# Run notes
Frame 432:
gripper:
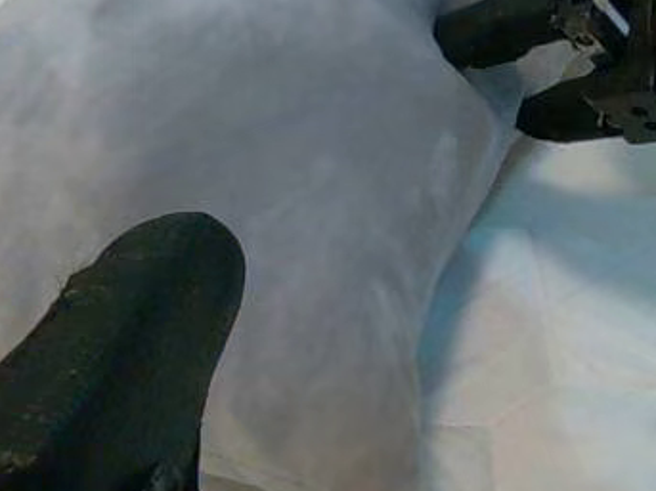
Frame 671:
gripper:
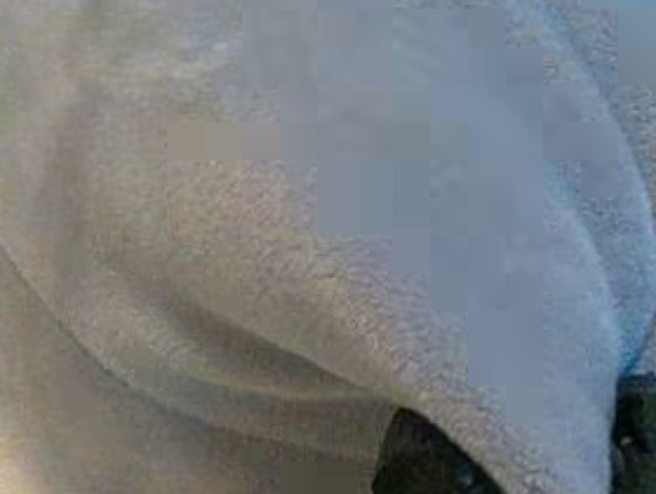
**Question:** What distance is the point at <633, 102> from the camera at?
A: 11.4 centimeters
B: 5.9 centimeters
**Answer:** A

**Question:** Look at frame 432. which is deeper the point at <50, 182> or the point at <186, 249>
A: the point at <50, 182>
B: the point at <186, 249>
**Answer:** A

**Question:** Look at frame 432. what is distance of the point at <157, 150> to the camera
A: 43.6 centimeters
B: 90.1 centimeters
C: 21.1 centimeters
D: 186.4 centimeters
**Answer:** C

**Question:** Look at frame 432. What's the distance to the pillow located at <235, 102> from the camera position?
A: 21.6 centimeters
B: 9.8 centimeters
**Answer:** A

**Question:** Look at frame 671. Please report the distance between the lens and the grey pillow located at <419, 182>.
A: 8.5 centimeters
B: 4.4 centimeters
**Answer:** A

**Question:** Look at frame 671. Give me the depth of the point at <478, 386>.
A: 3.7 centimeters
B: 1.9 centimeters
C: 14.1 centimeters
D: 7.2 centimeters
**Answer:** D

